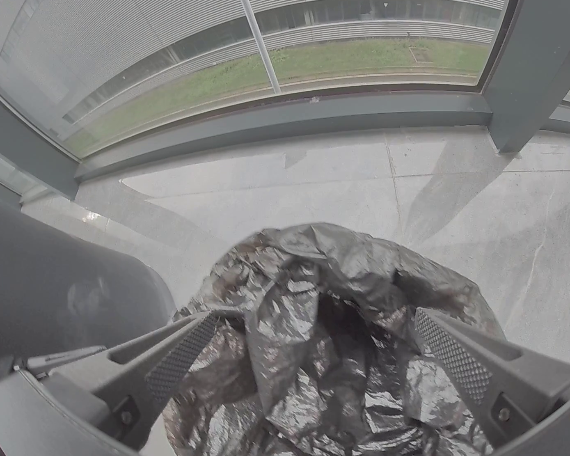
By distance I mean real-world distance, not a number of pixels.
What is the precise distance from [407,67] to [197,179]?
21.47 inches

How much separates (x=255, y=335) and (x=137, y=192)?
0.618 m

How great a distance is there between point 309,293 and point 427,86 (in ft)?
1.632

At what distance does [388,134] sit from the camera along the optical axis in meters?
0.386

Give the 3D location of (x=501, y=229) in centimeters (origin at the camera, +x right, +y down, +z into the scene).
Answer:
(39.0, 1.4, 26.6)

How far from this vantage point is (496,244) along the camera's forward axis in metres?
0.264

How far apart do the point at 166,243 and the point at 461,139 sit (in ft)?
2.284

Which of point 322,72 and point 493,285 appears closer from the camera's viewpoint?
point 493,285

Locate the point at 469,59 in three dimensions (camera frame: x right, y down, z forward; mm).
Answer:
(385, -352, 258)

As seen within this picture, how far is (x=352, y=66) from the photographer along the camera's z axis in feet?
1.147

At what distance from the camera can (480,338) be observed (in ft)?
0.170

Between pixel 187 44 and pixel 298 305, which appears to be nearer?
pixel 298 305

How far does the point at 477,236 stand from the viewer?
0.922ft

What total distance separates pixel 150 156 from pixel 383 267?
0.662m

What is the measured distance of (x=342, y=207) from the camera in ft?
1.220

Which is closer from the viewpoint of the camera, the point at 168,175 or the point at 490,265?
the point at 490,265

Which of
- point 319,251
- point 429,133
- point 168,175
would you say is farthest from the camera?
point 168,175

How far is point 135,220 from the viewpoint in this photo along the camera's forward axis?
51.6 centimetres

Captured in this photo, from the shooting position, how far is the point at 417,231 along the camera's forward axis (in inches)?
12.56

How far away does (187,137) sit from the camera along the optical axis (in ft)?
1.616

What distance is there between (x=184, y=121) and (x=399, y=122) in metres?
0.539

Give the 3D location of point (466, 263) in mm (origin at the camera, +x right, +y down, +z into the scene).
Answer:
(300, 67, 278)

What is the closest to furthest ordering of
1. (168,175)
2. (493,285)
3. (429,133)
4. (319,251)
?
1. (319,251)
2. (493,285)
3. (429,133)
4. (168,175)
